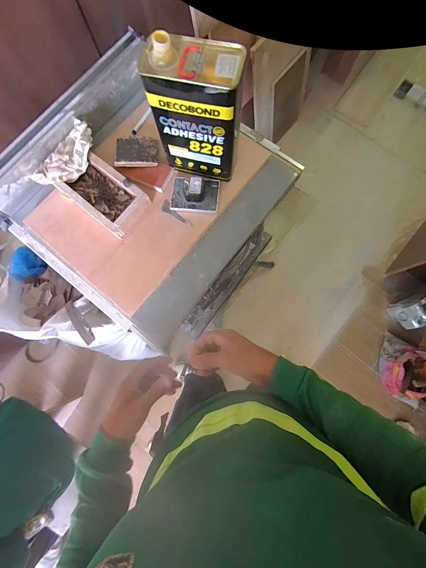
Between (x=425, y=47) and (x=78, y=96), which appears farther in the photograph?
(x=425, y=47)

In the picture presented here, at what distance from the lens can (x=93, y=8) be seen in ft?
3.374

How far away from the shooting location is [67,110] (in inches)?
24.75

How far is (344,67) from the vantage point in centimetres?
173.5

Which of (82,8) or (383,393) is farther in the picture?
(383,393)

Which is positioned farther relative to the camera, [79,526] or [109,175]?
[109,175]

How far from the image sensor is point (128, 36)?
2.263 feet

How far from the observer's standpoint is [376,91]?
176.2 cm

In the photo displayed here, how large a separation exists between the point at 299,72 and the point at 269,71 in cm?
27.6

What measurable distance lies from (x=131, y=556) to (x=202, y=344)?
28.4 centimetres

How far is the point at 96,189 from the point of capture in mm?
631

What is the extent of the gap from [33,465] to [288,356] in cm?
118.5

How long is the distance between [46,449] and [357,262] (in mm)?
1724

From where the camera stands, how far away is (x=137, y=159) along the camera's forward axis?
2.038 feet

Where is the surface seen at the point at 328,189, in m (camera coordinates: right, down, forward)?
(0.727, -0.596, 1.579)

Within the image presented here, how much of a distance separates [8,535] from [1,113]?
1463mm

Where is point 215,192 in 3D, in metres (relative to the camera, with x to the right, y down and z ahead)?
(0.007, -0.227, 0.621)

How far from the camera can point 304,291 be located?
1471 mm

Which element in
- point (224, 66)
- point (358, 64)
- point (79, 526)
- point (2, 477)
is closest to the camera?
point (79, 526)

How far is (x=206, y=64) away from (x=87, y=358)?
1.469 m

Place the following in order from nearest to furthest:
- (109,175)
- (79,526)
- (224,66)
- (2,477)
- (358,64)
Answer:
(79,526) → (224,66) → (109,175) → (2,477) → (358,64)

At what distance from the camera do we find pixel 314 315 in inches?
56.73

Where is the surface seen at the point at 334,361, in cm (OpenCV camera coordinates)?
(66.8, 42.6, 137.7)
